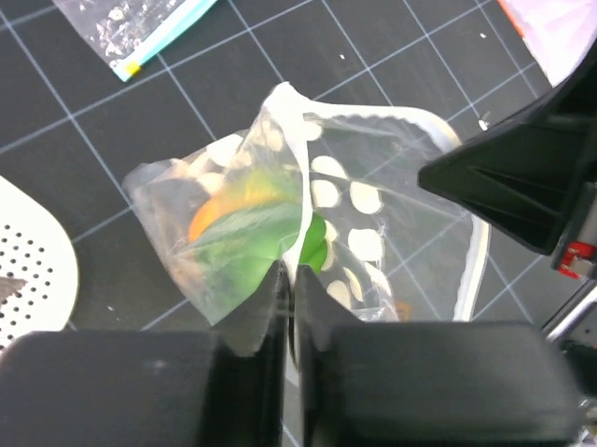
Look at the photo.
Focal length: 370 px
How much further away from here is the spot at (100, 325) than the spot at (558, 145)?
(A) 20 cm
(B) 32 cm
A
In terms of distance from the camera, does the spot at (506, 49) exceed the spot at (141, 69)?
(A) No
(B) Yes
B
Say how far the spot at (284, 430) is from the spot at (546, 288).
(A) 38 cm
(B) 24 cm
A
